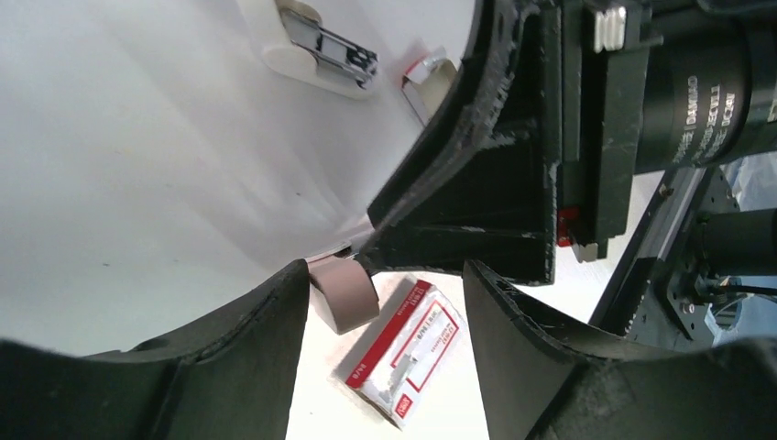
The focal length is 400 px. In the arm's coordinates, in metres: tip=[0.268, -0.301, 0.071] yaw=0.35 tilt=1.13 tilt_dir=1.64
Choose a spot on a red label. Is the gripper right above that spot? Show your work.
Red label: pixel (363, 370)
Where the gripper would land: (325, 275)
Gap right in the image ≈ 0.017 m
Gap up in the image ≈ -0.047 m
Image right, in the arm's axes = (cos(yaw), sin(yaw)) = (cos(0.35), sin(0.35)) = (0.939, 0.343)
Image up, in the arm's axes = (-sin(yaw), cos(yaw)) = (-0.343, 0.939)
Move = gap right × image right + gap up × image up = 0.017 × (0.939, 0.343) + (-0.047) × (-0.343, 0.939) = (0.032, -0.038) m
New position = tip + move = (0.268, -0.301) + (0.032, -0.038) = (0.300, -0.339) m
Length of the move = √(0.032² + (-0.038)²) = 0.050 m
Lined up (within 0.02 m)? 0.050 ≥ 0.02, so no
